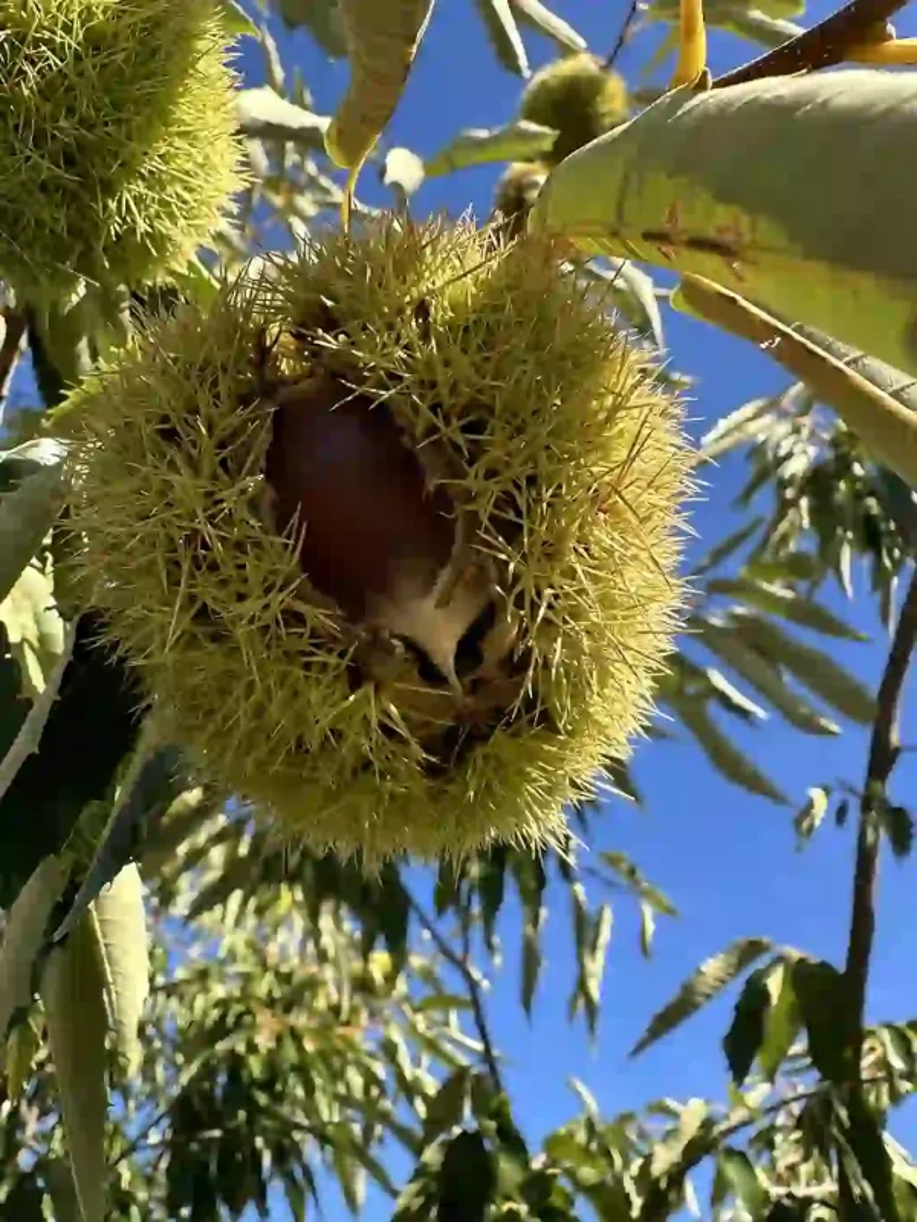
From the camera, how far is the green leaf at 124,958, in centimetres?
I'd say 60.3 centimeters.
